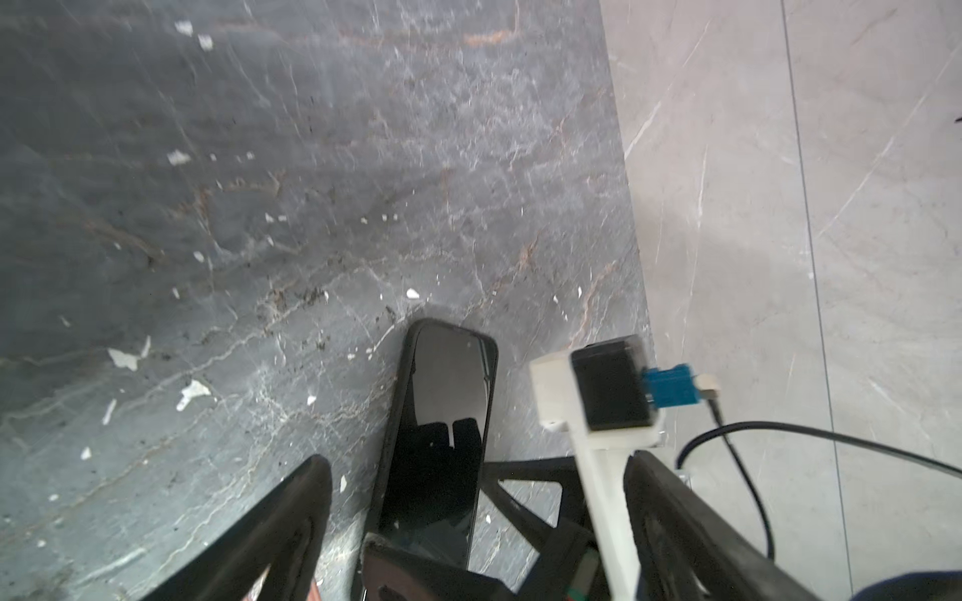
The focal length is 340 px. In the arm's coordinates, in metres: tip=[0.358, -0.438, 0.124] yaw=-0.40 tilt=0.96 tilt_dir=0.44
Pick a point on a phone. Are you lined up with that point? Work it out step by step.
Phone: pixel (442, 396)
Where the gripper would land if it went straight down: (326, 424)
Error right in the picture ≈ 0.074 m
Error up in the picture ≈ 0.007 m
Picture right, in the arm's axes = (cos(yaw), sin(yaw)) = (cos(-0.40), sin(-0.40)) = (0.921, -0.389)
Picture up, in the arm's axes = (-sin(yaw), cos(yaw)) = (0.389, 0.921)
Move = error right * picture right + error up * picture up = 0.074 * (0.921, -0.389) + 0.007 * (0.389, 0.921) = (0.071, -0.022) m
Goal = tip + move = (0.358, -0.438) + (0.071, -0.022) = (0.429, -0.460) m
Distance to move = sqrt(0.071^2 + (-0.022)^2) = 0.074 m
Lined up (within 0.02 m)? 0.074 >= 0.02, so no
